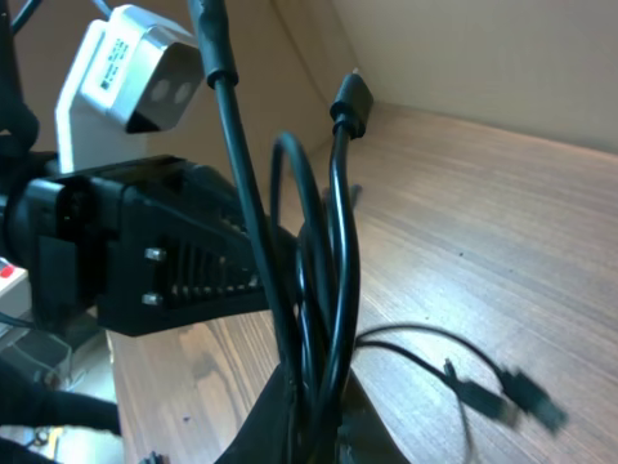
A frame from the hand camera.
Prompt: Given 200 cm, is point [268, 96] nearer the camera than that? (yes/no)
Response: Yes

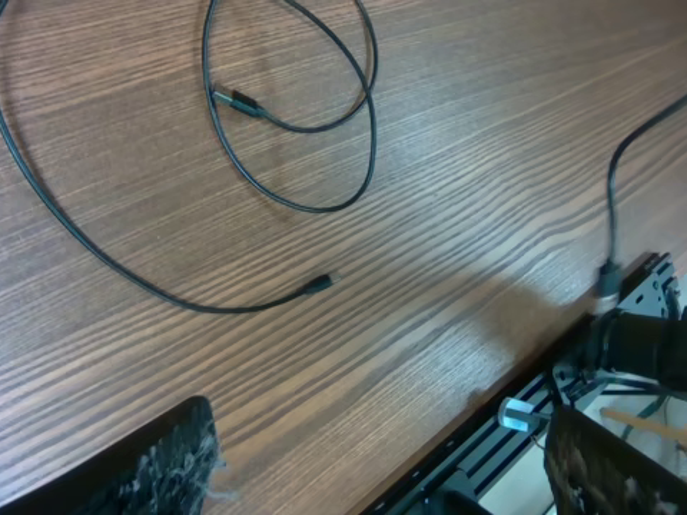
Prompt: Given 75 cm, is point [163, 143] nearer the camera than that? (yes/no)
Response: Yes

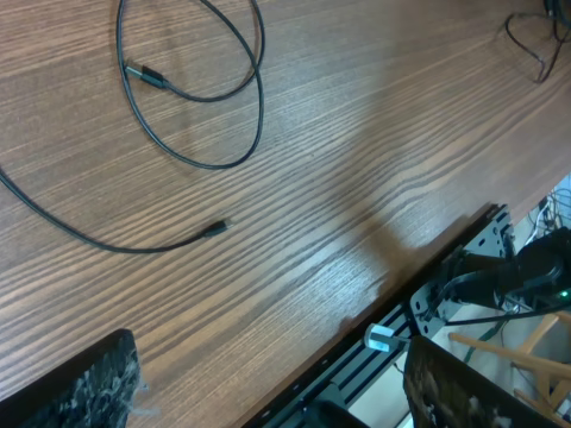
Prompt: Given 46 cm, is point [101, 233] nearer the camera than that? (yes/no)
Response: Yes

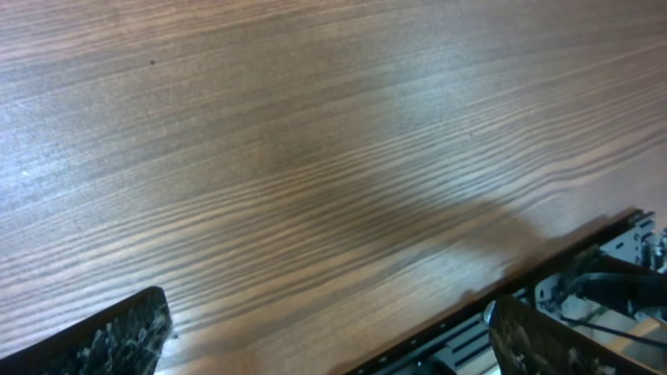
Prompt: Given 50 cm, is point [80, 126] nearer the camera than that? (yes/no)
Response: Yes

